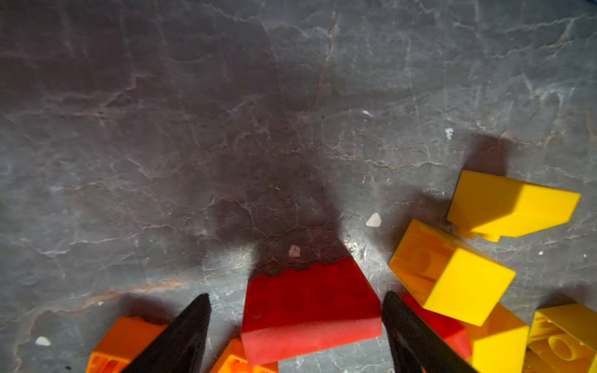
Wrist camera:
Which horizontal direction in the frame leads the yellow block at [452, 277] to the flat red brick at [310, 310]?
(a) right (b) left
b
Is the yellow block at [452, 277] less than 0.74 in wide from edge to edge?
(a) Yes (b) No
b
